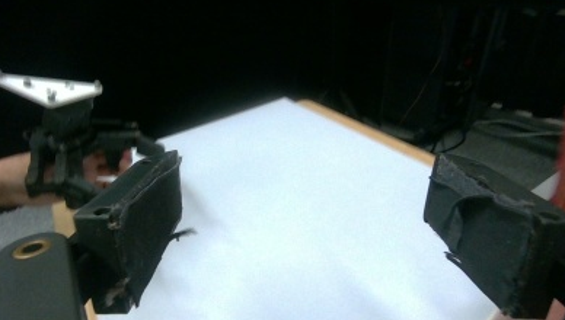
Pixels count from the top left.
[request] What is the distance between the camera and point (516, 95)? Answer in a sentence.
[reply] The range from the camera to point (516, 95) is 195.4 cm.
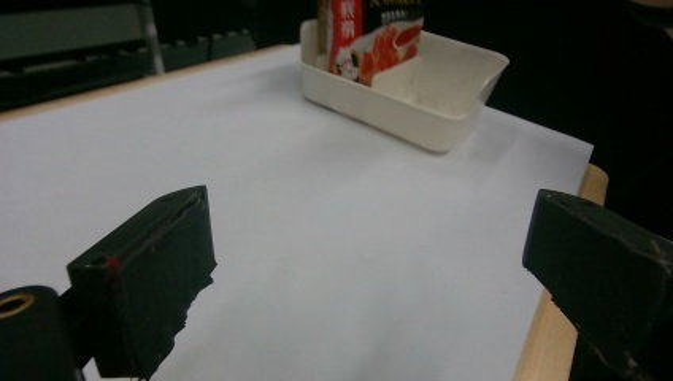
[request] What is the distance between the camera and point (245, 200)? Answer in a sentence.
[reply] The range from the camera to point (245, 200) is 30.5 cm.
